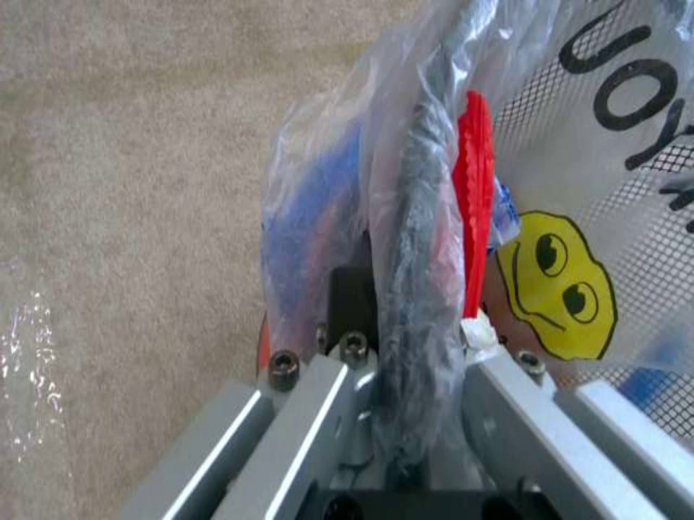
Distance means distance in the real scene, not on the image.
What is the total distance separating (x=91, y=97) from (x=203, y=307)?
0.273 meters

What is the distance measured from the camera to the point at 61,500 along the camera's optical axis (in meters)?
0.309

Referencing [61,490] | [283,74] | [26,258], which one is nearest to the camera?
[61,490]

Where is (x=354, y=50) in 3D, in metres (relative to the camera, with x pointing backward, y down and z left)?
(-0.686, -0.302, -0.016)

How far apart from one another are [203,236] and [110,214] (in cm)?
10.5

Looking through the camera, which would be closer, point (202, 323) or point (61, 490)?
point (61, 490)

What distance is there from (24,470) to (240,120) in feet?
1.278

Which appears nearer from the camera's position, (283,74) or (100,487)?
(100,487)

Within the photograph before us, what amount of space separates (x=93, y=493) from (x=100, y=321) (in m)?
0.126

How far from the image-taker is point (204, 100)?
524 millimetres

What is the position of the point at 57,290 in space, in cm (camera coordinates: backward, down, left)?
(-36.6, 2.6, 30.2)

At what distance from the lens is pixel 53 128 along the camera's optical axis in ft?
1.414

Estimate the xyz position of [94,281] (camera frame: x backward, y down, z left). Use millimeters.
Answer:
(-382, 19, 275)

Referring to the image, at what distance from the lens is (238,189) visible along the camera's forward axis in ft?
1.588

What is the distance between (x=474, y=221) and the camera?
12.6cm

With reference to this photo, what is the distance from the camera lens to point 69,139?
0.432m

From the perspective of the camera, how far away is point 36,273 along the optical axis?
1.198ft

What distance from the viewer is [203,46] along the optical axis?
567 millimetres

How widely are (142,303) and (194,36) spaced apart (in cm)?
35.7

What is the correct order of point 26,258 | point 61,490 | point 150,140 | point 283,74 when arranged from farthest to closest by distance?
point 283,74 > point 150,140 > point 26,258 > point 61,490

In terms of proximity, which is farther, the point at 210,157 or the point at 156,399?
the point at 210,157

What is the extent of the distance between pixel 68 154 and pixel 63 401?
227mm

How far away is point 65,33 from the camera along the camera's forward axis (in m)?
0.495
